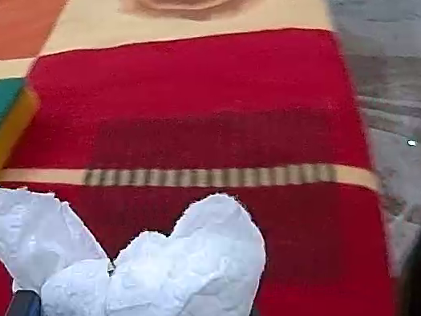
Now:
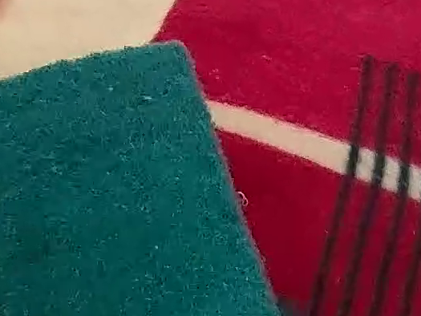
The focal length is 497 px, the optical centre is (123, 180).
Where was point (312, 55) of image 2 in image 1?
[71, 130]
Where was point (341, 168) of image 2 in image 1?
[80, 183]
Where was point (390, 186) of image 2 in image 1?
[111, 184]
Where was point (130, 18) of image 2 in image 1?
out of view
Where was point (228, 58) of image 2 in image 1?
[27, 145]
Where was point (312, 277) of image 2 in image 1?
hidden
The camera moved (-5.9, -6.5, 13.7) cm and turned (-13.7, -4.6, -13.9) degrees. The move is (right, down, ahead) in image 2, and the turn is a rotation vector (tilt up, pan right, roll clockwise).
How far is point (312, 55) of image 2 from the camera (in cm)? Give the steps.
Same point in image 1: (71, 130)
Lens distortion: too large to triangulate
Depth by eye ~ 16.6 cm
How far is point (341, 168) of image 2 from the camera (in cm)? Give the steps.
Same point in image 1: (80, 183)
Lens distortion: too large to triangulate
Depth by eye ~ 14.1 cm
